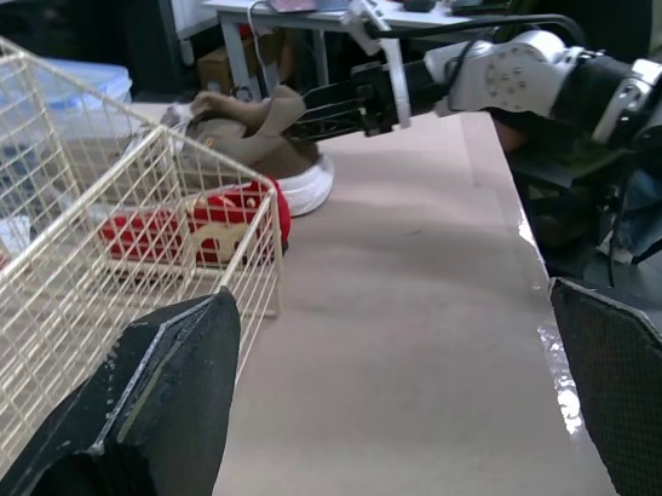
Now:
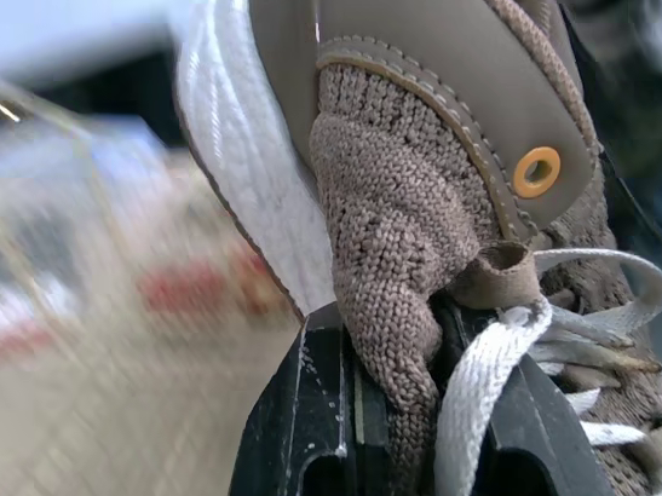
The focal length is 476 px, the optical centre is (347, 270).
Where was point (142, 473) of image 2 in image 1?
hidden
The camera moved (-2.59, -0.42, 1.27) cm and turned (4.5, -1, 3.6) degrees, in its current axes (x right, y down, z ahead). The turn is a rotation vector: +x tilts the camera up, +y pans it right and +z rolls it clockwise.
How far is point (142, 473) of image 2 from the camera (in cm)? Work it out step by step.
Same point in image 1: hidden, so can't triangulate
Estimated depth: about 27.4 cm
